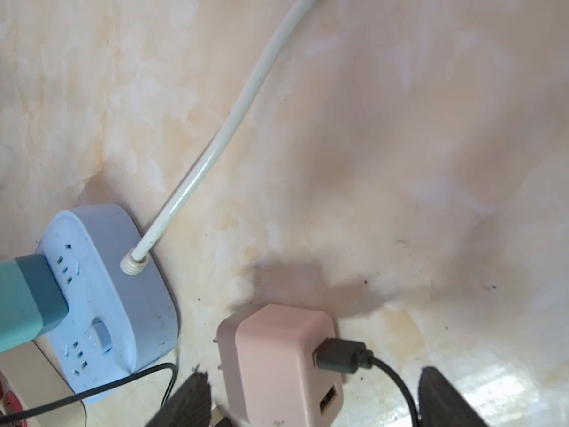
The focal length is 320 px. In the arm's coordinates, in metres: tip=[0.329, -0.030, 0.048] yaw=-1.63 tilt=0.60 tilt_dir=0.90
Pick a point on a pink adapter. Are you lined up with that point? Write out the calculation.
Pink adapter: pixel (281, 367)
Spot straight below the gripper: (346, 351)
Gap right in the image: about -0.023 m
Gap up in the image: about -0.009 m
Image right, in the arm's axes = (cos(yaw), sin(yaw)) = (cos(-1.63), sin(-1.63)) = (-0.059, -0.998)
Image up, in the arm's axes = (-sin(yaw), cos(yaw)) = (0.998, -0.059)
Move = gap right * image right + gap up * image up = -0.023 * (-0.059, -0.998) + (-0.009) * (0.998, -0.059) = (-0.008, 0.023) m
New position = tip + move = (0.329, -0.030) + (-0.008, 0.023) = (0.321, -0.007) m
Length of the move = sqrt((-0.008)^2 + 0.023^2) = 0.024 m
Lined up (within 0.02 m)? 0.024 >= 0.02, so no
